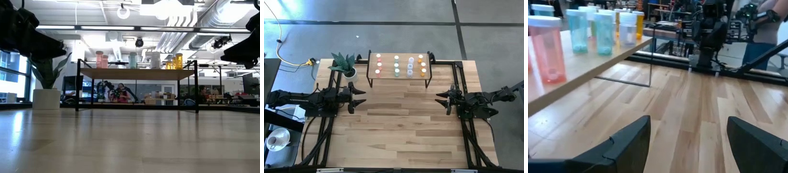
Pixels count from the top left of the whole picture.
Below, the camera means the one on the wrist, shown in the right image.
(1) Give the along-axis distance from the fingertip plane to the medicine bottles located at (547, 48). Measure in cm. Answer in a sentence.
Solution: Measured along the approach axis, the fingertips are short of the medicine bottles located at (547, 48) by 8.0 cm.
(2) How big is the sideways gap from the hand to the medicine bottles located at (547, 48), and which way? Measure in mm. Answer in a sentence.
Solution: The lateral shift required before the jaws line up with the medicine bottles located at (547, 48) is 136 mm left.
